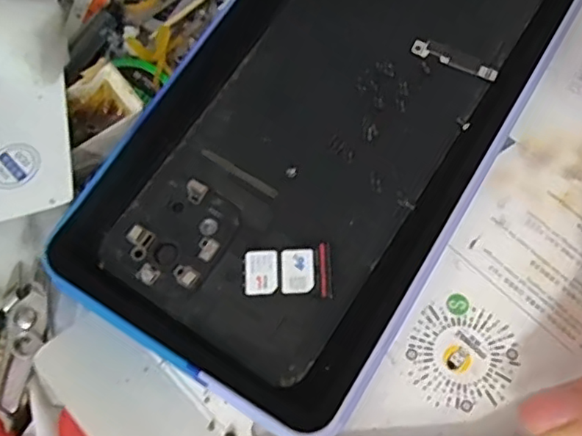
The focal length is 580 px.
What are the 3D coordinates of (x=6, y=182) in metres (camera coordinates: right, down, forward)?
(-0.085, -0.011, 0.172)

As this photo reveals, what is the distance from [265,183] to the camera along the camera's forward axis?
176mm

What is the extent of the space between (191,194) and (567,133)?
12.1 centimetres

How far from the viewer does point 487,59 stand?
0.186m

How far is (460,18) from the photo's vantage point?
7.55 inches

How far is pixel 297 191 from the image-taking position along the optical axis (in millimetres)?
174

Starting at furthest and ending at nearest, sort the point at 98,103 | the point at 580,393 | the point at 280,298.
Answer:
the point at 98,103
the point at 280,298
the point at 580,393

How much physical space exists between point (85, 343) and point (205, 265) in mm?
41

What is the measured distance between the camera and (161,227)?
173mm

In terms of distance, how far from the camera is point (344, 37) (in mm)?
190

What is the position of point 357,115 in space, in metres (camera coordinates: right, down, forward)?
(0.021, -0.032, 0.179)

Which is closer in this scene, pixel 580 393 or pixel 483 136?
pixel 580 393

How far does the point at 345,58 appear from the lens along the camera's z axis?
187 millimetres

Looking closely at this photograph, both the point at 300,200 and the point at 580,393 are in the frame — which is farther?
the point at 300,200

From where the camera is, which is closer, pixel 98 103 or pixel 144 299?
pixel 144 299

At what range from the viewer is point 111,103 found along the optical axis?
0.642 ft

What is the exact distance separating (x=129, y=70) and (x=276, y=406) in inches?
5.24

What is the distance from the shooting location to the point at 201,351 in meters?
0.157

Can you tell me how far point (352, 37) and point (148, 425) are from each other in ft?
0.440

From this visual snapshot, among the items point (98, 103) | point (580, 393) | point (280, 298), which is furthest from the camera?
point (98, 103)

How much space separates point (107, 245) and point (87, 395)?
0.042 meters

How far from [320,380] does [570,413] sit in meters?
0.061

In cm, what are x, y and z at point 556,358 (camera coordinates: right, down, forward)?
(7.5, 4.0, 16.3)
